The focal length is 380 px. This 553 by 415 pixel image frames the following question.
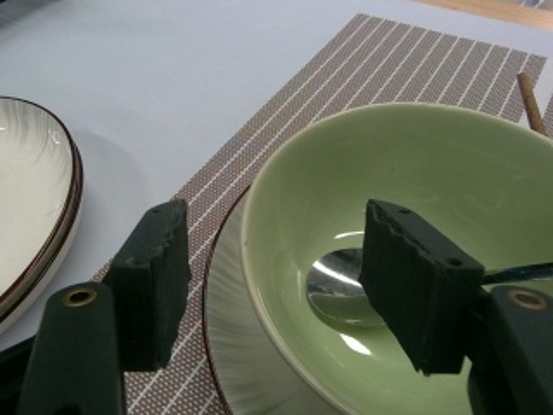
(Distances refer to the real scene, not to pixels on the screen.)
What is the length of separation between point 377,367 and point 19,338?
163mm

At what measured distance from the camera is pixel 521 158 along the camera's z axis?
0.146 m

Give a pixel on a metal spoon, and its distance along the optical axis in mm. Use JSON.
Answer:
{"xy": [336, 282], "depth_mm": 164}

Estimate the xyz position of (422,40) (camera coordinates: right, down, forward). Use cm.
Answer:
(11.9, -13.7, 31.7)

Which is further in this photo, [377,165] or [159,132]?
[159,132]

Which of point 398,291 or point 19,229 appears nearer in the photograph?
point 398,291

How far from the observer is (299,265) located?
16.8 cm

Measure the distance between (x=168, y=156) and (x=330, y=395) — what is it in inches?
7.45

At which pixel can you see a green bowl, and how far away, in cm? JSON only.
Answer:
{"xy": [432, 173], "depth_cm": 16.9}

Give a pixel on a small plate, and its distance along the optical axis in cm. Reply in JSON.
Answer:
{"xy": [241, 346], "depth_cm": 14.5}

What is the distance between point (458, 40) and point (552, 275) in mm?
253

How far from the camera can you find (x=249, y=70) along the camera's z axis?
11.76 inches

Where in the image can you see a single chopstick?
(531, 102)

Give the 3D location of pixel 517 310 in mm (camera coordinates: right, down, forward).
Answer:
(39, 17, 65)

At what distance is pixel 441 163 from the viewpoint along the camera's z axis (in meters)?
0.164

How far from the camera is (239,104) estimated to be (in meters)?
0.273

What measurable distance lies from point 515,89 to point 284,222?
0.728 ft

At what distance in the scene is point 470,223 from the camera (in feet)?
0.555

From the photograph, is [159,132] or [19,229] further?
[159,132]

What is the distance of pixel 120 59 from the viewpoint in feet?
1.030

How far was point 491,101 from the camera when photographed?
0.883ft
